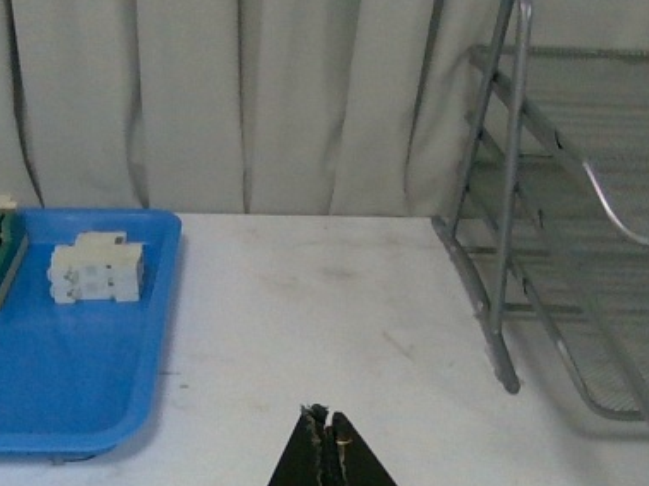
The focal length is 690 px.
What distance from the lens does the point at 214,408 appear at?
1.583ft

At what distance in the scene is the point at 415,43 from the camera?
25.48 inches

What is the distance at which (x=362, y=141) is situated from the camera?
2.287 feet

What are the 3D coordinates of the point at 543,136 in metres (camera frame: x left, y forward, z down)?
(-0.146, 0.480, -0.072)

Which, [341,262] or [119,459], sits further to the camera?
[341,262]

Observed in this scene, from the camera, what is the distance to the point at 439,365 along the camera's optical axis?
1.796ft

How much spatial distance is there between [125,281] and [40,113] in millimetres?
213

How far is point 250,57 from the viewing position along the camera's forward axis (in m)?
0.653

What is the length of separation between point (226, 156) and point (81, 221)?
0.162m

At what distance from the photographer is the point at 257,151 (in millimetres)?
700

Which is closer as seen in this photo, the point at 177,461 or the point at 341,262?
the point at 177,461

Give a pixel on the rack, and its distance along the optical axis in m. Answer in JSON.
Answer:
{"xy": [509, 187], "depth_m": 0.518}

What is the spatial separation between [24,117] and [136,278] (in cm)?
23.4

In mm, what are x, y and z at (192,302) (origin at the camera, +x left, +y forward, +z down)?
(118, 600, 53)

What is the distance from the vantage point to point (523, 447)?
476 millimetres

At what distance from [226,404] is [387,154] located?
331 millimetres

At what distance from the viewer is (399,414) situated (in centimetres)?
49.1
